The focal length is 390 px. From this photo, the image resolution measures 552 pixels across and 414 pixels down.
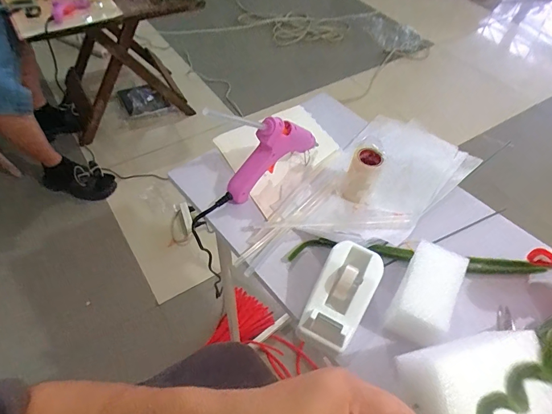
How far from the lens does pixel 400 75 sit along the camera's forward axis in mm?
1824

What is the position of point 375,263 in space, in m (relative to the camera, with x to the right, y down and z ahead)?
(0.097, 0.055, 0.384)

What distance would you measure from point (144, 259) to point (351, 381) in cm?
108.5

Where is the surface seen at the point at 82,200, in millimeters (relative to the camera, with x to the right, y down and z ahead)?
(-653, -22, 1322)

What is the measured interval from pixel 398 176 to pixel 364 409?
14.09 inches

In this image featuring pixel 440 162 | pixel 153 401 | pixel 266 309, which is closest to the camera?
pixel 153 401

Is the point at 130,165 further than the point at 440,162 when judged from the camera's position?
Yes

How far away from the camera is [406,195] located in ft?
1.604

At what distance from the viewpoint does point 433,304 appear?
35.3 cm

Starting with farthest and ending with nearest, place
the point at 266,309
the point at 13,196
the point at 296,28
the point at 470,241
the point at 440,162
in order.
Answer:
1. the point at 296,28
2. the point at 13,196
3. the point at 266,309
4. the point at 440,162
5. the point at 470,241

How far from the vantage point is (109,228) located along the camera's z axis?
1.249 metres

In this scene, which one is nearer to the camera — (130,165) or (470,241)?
(470,241)

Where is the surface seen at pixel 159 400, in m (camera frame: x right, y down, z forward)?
(-0.079, 0.130, 0.263)

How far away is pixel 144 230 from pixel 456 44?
1.698 meters

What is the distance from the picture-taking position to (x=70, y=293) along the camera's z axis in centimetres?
113.9

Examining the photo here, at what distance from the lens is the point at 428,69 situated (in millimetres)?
1866

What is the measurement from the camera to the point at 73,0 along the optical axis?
1147mm

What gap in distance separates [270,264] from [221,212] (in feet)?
0.283

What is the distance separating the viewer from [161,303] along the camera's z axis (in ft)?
3.641

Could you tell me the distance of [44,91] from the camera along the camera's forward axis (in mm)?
1372

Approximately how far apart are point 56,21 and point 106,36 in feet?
0.535

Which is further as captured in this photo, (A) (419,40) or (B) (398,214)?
(A) (419,40)

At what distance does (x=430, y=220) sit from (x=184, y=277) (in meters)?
0.835
